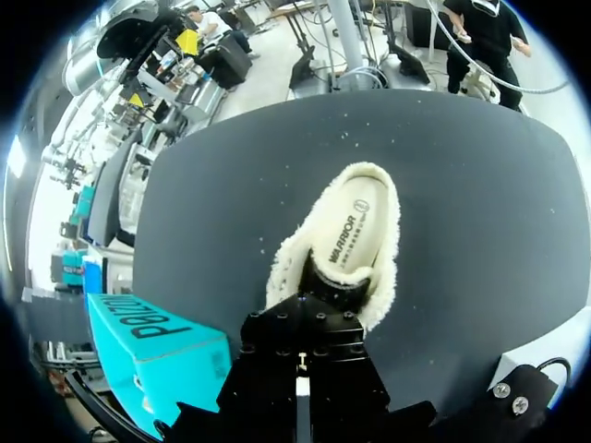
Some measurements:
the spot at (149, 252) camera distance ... 36 cm.
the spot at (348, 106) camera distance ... 25 cm.
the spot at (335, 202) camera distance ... 19 cm.
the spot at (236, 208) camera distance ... 28 cm.
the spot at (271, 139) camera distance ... 29 cm.
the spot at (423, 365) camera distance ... 15 cm.
